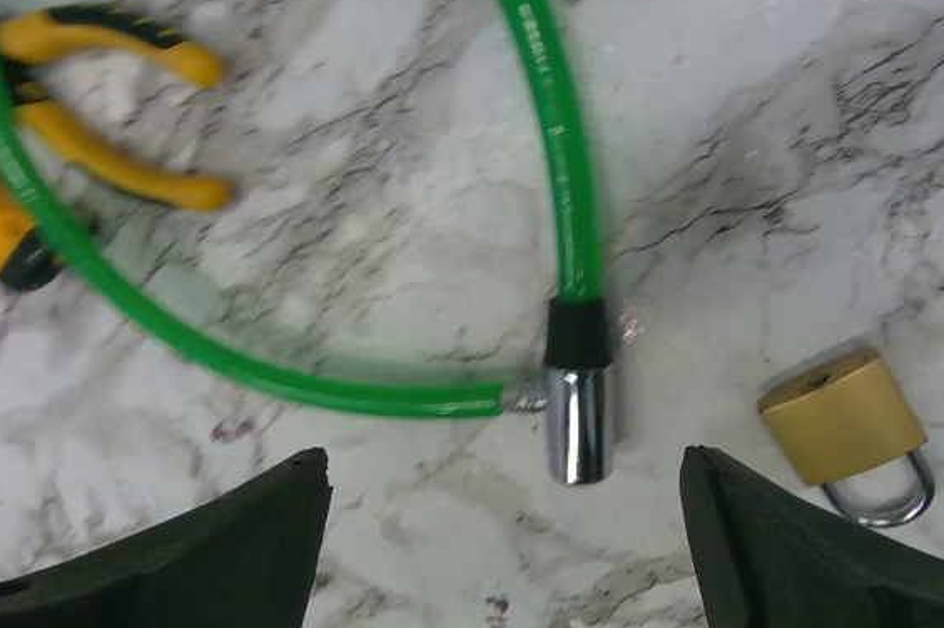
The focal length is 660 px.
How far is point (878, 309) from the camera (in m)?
0.184
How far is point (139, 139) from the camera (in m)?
0.226
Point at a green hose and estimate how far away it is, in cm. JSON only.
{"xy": [483, 401], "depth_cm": 21.7}
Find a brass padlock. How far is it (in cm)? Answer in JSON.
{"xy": [839, 418], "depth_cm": 18.7}
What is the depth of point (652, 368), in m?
0.209
